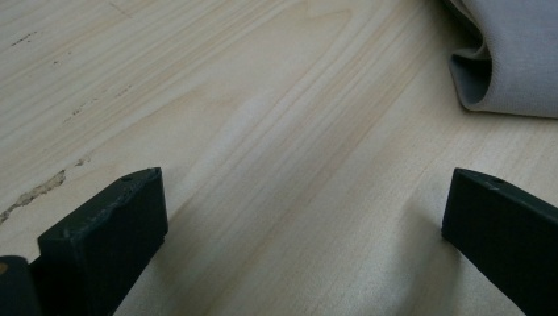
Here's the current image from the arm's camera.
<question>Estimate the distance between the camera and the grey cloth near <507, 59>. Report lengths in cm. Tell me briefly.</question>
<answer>Somewhere near 10.2 centimetres.</answer>
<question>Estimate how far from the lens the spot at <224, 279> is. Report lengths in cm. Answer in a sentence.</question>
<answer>The camera is 9.1 centimetres from the spot at <224, 279>.</answer>
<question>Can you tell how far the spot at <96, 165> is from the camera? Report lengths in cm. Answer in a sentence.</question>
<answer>I'd estimate 11.0 centimetres.</answer>
